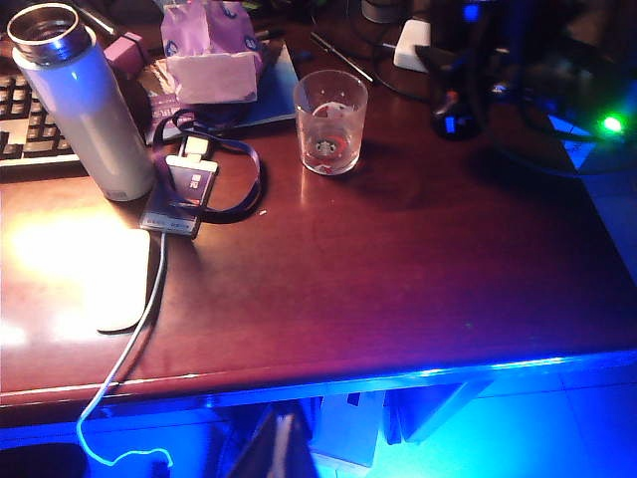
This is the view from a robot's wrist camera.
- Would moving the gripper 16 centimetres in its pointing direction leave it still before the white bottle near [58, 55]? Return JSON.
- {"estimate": true}
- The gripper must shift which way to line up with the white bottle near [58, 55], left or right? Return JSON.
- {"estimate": "left"}
